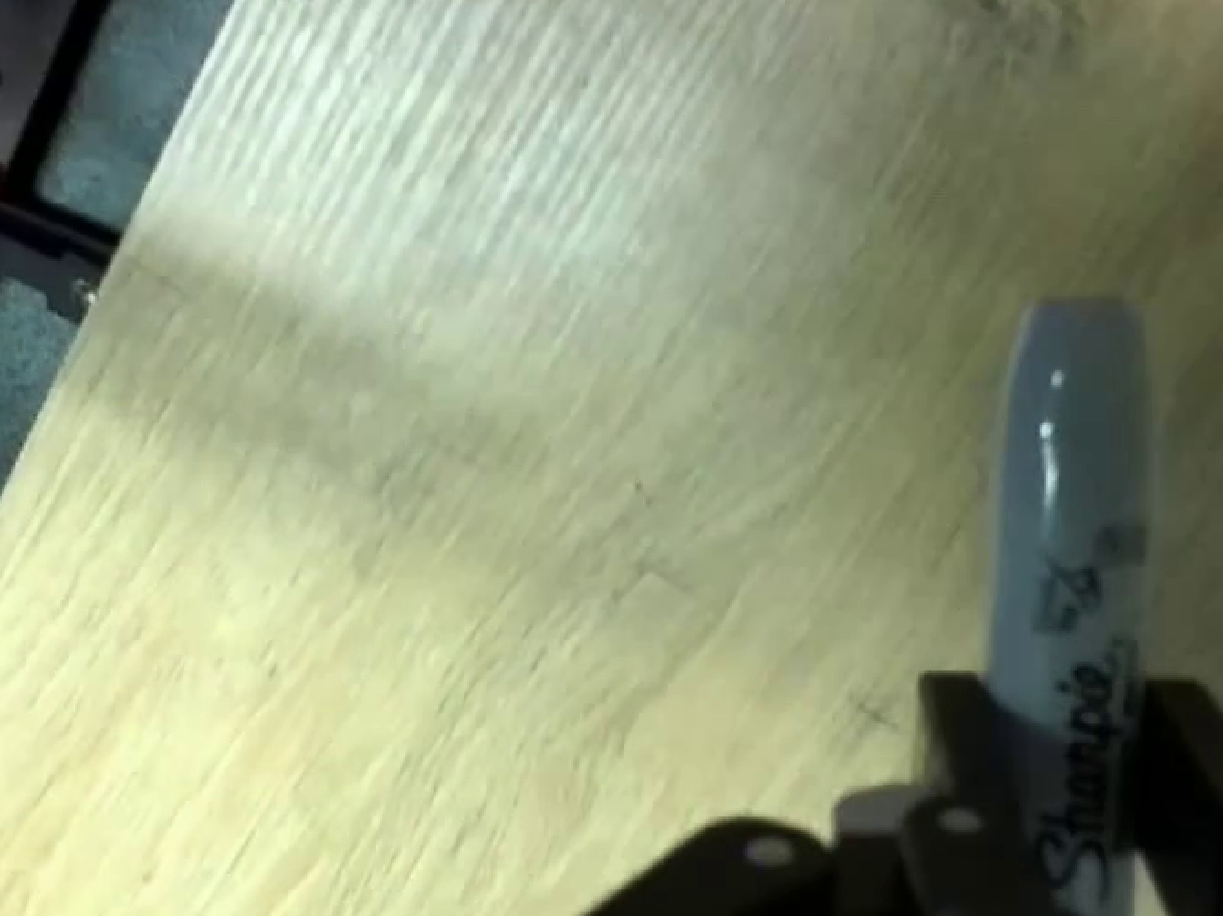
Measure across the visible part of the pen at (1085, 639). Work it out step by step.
True size ~ 1.8 cm
Opposite edges: (987, 636), (1139, 641)
Size in pixels = sqrt((1139 - 987)**2 + (641 - 636)**2) = 152 px
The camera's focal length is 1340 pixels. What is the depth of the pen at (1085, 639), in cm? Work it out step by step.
Depth = focal length * true size / size in pixels = 1340 * 1.8 / 152 = 15.9 cm
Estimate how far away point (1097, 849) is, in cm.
16.0
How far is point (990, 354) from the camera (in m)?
0.298
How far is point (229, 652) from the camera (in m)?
0.320
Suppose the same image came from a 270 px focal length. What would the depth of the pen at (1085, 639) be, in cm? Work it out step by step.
Depth = focal length * true size / size in pixels = 270 * 1.8 / 152 = 3.2 cm
